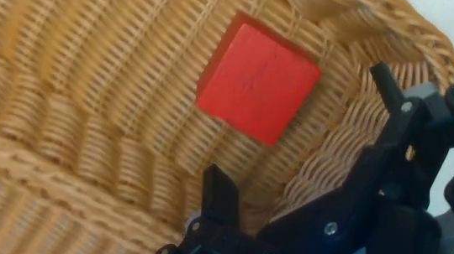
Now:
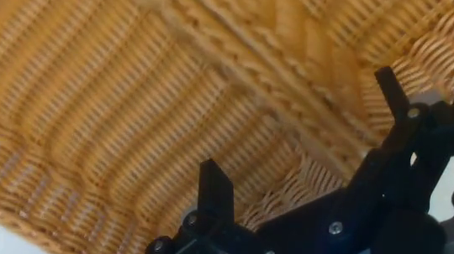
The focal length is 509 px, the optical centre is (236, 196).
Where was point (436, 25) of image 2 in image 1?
[301, 170]
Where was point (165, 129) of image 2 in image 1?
out of view
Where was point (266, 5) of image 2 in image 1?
[143, 185]
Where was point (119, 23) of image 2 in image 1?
[33, 200]
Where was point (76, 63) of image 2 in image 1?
[2, 234]
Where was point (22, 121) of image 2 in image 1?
out of view
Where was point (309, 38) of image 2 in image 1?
[189, 200]
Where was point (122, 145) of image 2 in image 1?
out of view
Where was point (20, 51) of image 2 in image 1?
out of view
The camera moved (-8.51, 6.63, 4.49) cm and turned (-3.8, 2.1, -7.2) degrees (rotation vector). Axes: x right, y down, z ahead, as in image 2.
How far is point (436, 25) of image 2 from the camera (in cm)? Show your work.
Same point in image 1: (301, 170)
Lens distortion: small
Corrected for the turn = (301, 170) rotated by (3.8, -2.1, 7.2) degrees = (287, 143)
Disparity in x = 287 - 436 = -149 px
Pixels from centre = 287 - 236 = 51 px
Depth = (focal length * move right - pixels from centre * move ahead) / disparity = (509 * (-8.51) - 51 * 4.49) / (-149) = (-4331.59 - 228.99) / (-149) = -4560.58 / (-149) = 30.6 cm
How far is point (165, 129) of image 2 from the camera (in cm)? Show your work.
Same point in image 1: out of view, so can't triangulate
Depth by eye ≈ 36.1 cm
